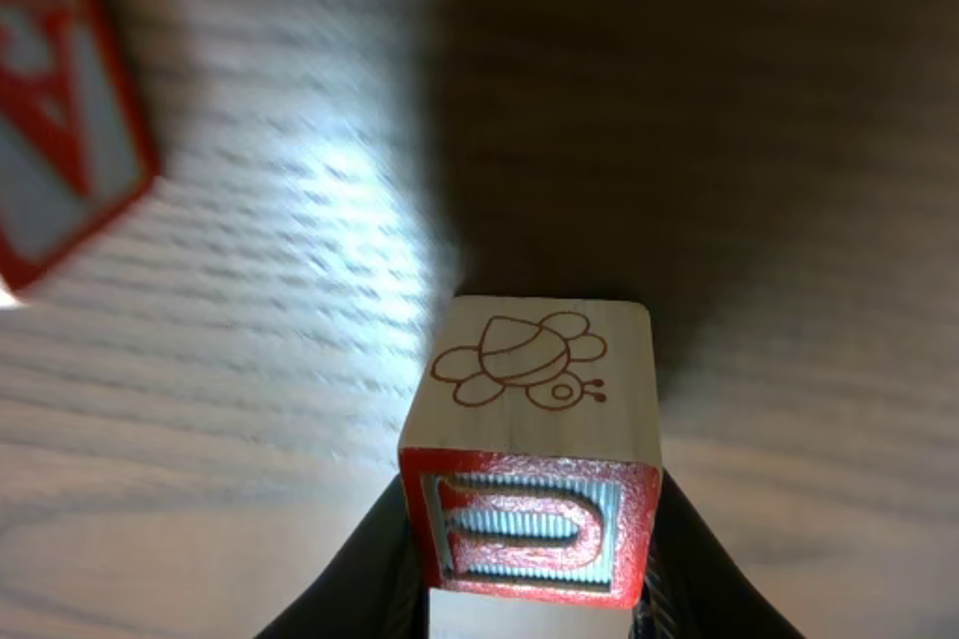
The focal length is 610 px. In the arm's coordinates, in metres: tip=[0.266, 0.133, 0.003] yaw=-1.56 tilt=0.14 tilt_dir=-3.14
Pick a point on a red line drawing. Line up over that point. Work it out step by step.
Red line drawing: at (528, 350)
Where the gripper would land: (518, 522)
Gap right in the picture ≈ 0.001 m
Gap up in the picture ≈ 0.031 m
Picture right, in the arm's axes = (cos(yaw), sin(yaw)) = (cos(-1.56), sin(-1.56)) = (0.011, -1.000)
Picture up, in the arm's axes = (-sin(yaw), cos(yaw)) = (1.000, 0.011)
Move = gap right · picture right + gap up · picture up = 0.001 · (0.011, -1.000) + 0.031 · (1.000, 0.011) = (0.031, -0.001) m
Target = tip + move = (0.266, 0.133) + (0.031, -0.001) = (0.297, 0.132) m
Distance to move = √(0.031² + (-0.001)²) = 0.031 m
Lined up before moving (within 0.02 m)? 0.031 ≥ 0.02, so no
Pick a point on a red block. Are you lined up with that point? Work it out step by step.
Red block: at (42, 150)
Where the gripper would land: (518, 522)
Gap right in the picture ≈ -0.049 m
Gap up in the picture ≈ 0.060 m
Picture right, in the arm's axes = (cos(yaw), sin(yaw)) = (cos(-1.56), sin(-1.56)) = (0.011, -1.000)
Picture up, in the arm's axes = (-sin(yaw), cos(yaw)) = (1.000, 0.011)
Move = gap right · picture right + gap up · picture up = -0.049 · (0.011, -1.000) + 0.060 · (1.000, 0.011) = (0.059, 0.050) m
Target = tip + move = (0.266, 0.133) + (0.059, 0.050) = (0.325, 0.183) m
Distance to move = √(0.059² + 0.050²) = 0.077 m
Lined up (within 0.02 m)? 0.077 ≥ 0.02, so no
